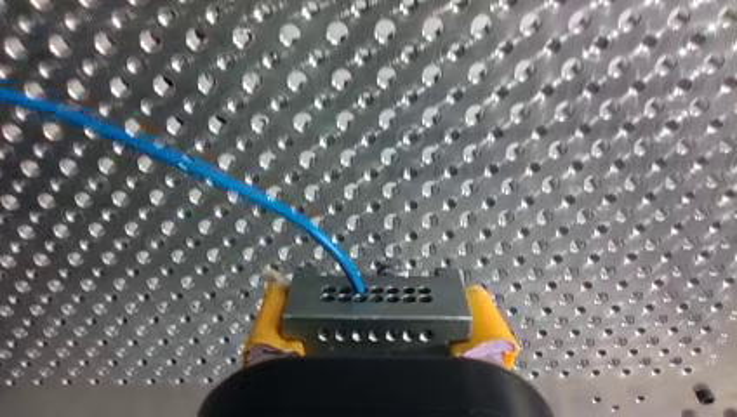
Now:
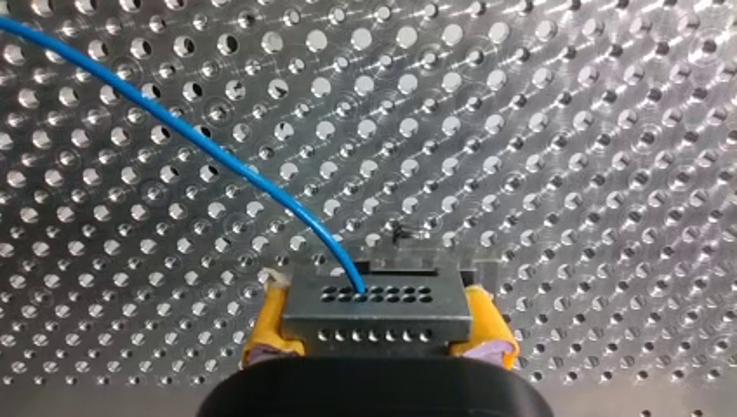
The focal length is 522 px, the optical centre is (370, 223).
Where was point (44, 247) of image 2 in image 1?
[44, 258]
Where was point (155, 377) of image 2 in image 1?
[160, 358]
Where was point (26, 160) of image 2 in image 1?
[16, 185]
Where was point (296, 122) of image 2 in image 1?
[278, 153]
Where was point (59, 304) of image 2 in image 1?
[65, 304]
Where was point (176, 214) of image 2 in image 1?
[168, 230]
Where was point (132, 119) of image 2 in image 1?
[117, 149]
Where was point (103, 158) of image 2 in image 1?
[92, 183]
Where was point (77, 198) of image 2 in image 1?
[70, 218]
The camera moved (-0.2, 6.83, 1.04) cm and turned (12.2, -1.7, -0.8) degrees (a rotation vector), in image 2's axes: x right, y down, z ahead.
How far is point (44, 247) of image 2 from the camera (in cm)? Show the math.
Same point in image 1: (44, 258)
Lens distortion: small
With the camera's turn undone = (44, 258) rotated by (-12.2, 1.7, 0.8) degrees = (53, 367)
Shift in y = 367 - 247 = 120 px
Pixels from centre = 367 - 223 = 144 px
Depth = (focal length · move down - pixels from centre · move ahead) / shift = (522 · 6.83 - 144 · 1.04) / 120 = (3565.26 - 149.76) / 120 = 3415.5 / 120 = 28.5 cm
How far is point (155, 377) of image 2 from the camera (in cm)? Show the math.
Same point in image 1: (160, 358)
Lens distortion: small
With the camera's turn undone = (160, 358) rotated by (-12.2, 1.7, 0.8) degrees = (159, 480)
Shift in y = 480 - 377 = 103 px
Pixels from centre = 480 - 223 = 257 px
Depth = (focal length · move down - pixels from centre · move ahead) / shift = (522 · 6.83 - 257 · 1.04) / 103 = (3565.26 - 267.28) / 103 = 3297.98 / 103 = 32.0 cm
